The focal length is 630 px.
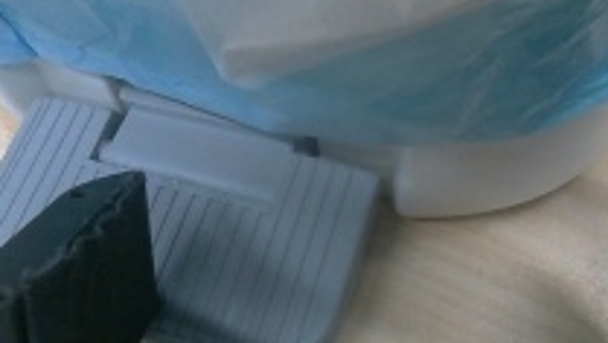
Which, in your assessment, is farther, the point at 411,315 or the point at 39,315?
the point at 411,315

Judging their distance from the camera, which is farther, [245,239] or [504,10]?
[245,239]

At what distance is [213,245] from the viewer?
0.11 m

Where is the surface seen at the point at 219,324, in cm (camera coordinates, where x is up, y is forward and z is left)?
(-2.5, 10.3, 1.3)

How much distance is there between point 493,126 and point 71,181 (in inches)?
2.53

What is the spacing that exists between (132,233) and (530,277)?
0.07 m

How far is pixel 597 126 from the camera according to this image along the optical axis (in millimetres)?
106

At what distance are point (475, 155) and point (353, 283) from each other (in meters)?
0.03

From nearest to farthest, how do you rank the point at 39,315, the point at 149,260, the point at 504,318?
1. the point at 39,315
2. the point at 149,260
3. the point at 504,318

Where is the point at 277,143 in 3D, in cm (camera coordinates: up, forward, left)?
(0.5, 11.4, 0.5)

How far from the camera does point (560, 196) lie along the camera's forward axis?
4.88 inches

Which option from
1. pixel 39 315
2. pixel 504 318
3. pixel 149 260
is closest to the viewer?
pixel 39 315

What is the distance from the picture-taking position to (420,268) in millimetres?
118

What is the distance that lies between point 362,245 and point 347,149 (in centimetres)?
1.7

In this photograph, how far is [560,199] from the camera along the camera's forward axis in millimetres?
124

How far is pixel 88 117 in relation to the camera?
0.12 m

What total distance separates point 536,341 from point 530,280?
0.01m

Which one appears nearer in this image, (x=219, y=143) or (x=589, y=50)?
(x=589, y=50)

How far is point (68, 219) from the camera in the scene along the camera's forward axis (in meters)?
0.08

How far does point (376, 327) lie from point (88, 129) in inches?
2.53

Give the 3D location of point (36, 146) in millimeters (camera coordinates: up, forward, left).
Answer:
(4, 112, 47)

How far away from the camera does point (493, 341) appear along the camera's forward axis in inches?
4.33

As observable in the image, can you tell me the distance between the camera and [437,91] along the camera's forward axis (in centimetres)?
7.8
